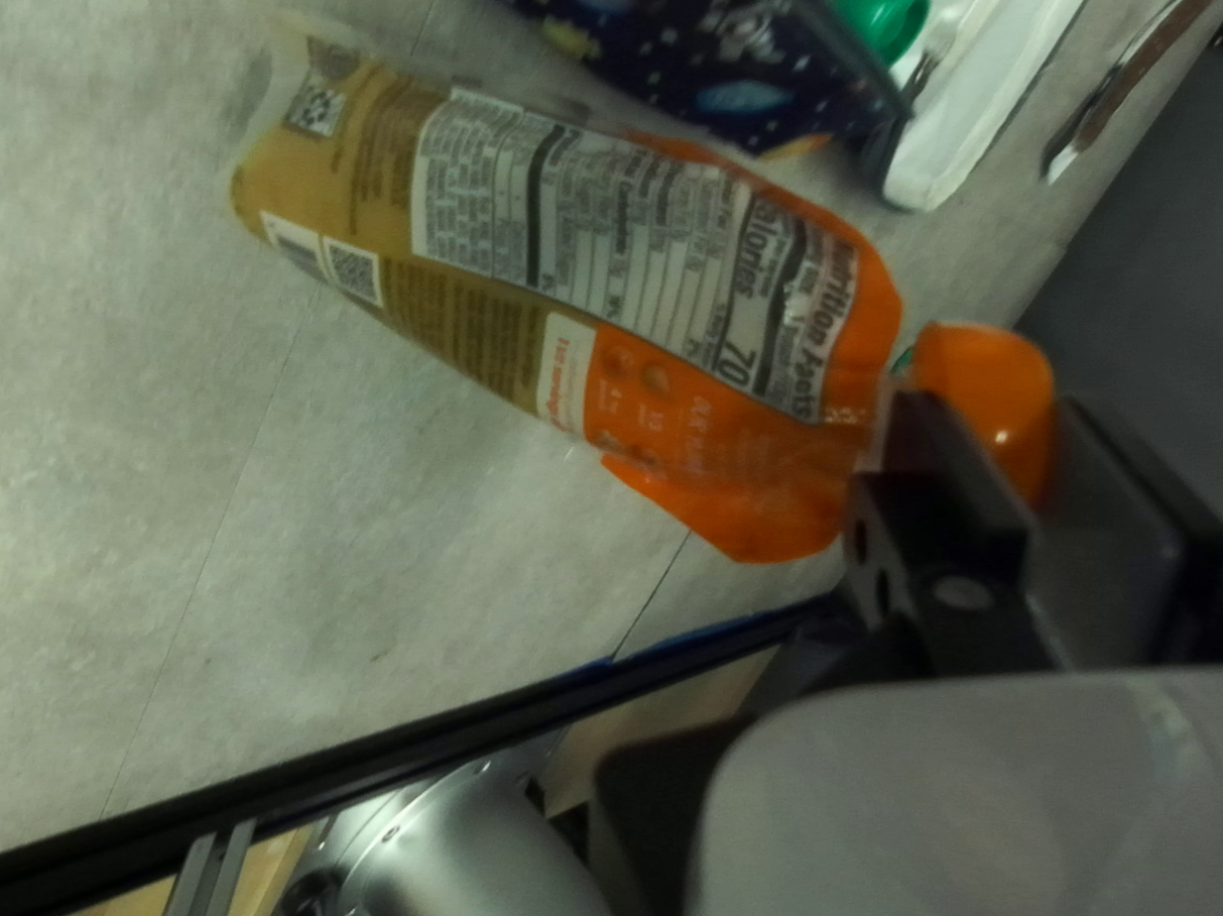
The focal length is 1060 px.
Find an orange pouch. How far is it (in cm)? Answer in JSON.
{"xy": [654, 298], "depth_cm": 16.9}
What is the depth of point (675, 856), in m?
0.092
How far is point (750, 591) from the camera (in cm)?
71.0
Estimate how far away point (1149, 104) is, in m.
0.677
